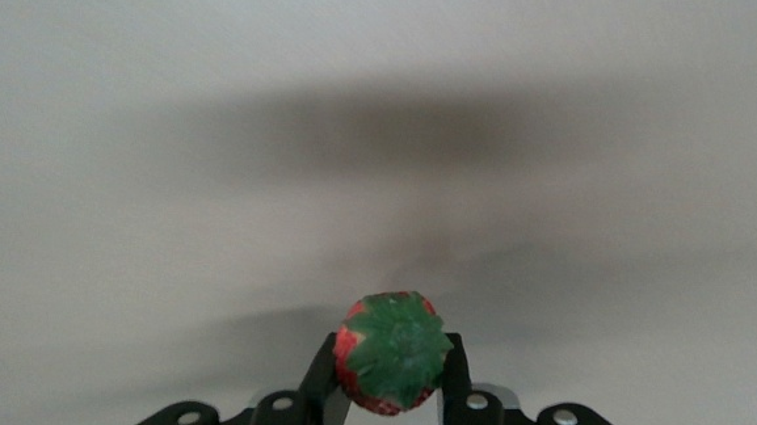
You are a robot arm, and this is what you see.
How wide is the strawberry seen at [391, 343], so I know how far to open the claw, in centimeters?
roughly 2.9 cm
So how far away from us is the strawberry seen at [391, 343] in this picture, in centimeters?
The camera is 12.9 cm from the strawberry seen at [391, 343].
